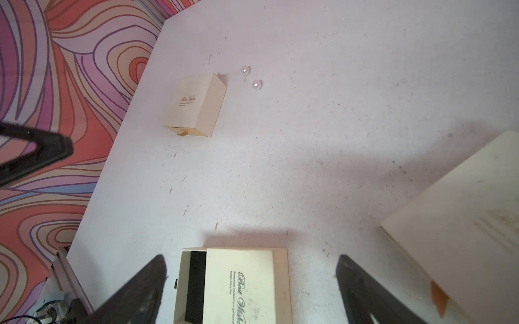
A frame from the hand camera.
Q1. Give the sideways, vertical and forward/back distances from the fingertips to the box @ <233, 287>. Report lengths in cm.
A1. 1.8 to the left, 9.2 down and 4.4 forward

